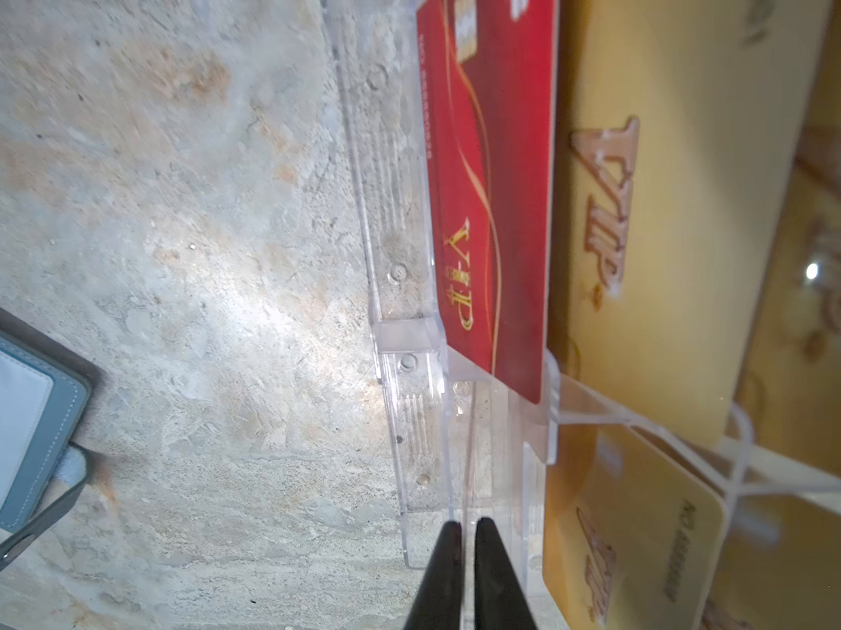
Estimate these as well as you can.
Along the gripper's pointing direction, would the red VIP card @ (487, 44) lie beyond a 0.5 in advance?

Yes.

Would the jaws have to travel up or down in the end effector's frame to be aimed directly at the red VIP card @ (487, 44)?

Up.

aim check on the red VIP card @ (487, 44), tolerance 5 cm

No.

